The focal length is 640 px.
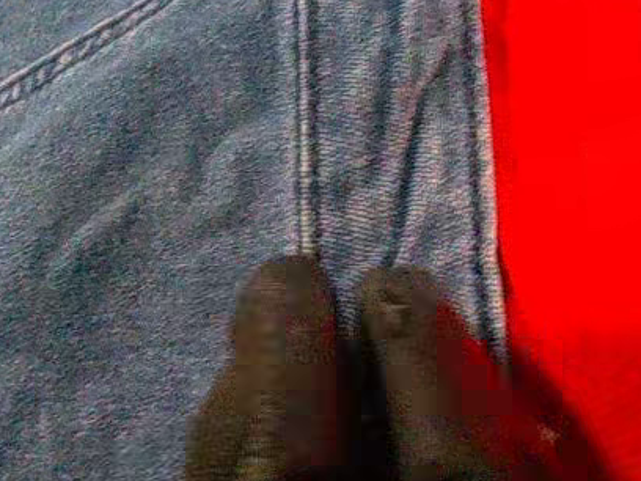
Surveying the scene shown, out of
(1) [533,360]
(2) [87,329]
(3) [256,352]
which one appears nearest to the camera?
(3) [256,352]

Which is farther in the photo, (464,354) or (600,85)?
(600,85)

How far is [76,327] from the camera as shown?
11.1 centimetres

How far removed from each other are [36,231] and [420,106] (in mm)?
74

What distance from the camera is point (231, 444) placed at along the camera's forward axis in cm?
6.0

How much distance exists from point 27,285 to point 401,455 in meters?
0.081

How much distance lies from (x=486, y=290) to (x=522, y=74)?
0.037 metres

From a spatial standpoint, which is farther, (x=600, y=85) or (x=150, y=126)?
(x=150, y=126)

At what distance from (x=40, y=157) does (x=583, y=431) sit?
0.348 feet

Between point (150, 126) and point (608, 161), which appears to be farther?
point (150, 126)

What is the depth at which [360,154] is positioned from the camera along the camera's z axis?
0.108 meters

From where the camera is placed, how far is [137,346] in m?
0.109

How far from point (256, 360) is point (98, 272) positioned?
5.7cm

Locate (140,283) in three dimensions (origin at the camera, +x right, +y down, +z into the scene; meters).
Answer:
(-0.032, 0.008, 0.113)

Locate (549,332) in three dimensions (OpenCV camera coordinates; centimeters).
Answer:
(3.2, 1.3, 9.0)

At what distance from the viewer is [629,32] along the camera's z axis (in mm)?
99

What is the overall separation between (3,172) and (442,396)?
0.334ft

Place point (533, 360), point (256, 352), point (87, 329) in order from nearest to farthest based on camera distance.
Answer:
point (256, 352), point (533, 360), point (87, 329)

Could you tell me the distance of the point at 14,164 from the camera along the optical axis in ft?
0.411

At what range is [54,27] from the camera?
0.481 feet

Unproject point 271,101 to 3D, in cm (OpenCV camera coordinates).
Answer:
(-0.9, -2.5, 11.6)

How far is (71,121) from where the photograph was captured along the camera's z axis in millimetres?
124

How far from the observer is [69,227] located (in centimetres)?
11.7
